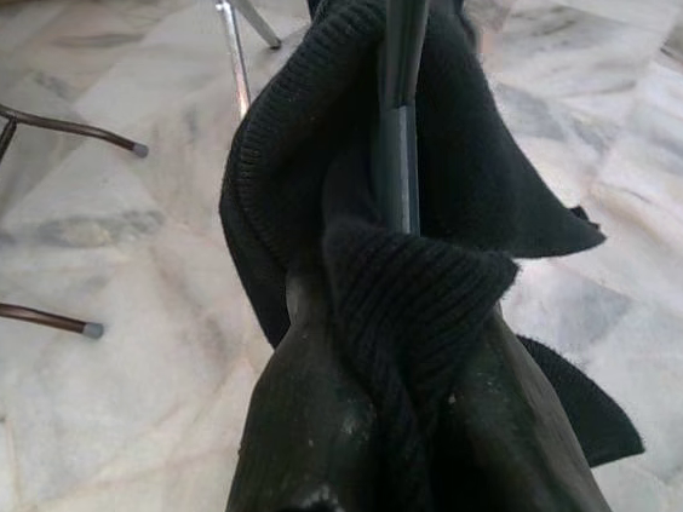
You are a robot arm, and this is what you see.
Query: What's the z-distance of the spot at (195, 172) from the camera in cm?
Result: Around 94.4cm.
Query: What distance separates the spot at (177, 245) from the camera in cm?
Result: Around 86.7cm.
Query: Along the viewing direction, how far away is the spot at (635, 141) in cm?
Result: Around 89.1cm.
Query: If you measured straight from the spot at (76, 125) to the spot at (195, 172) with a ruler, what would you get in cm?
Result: Around 22.5cm.
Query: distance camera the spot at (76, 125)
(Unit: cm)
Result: Around 89.5cm.
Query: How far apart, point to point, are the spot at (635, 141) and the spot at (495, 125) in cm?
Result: Around 97.0cm.
